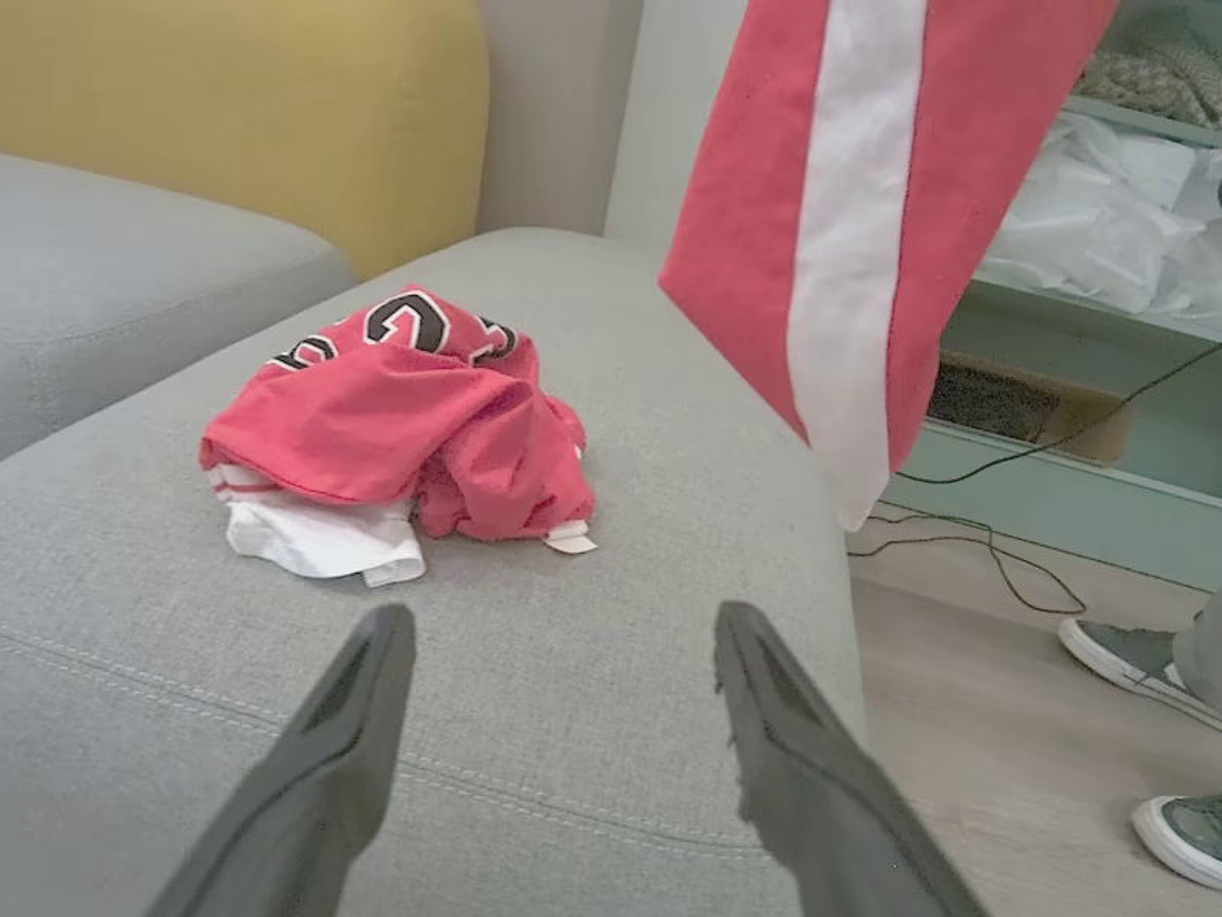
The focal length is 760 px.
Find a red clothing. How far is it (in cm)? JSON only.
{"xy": [399, 408], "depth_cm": 36.5}
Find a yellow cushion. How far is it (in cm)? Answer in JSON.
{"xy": [283, 106], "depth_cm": 100.4}
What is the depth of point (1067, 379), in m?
1.32
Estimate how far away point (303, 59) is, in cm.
97.3
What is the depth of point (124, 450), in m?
0.45
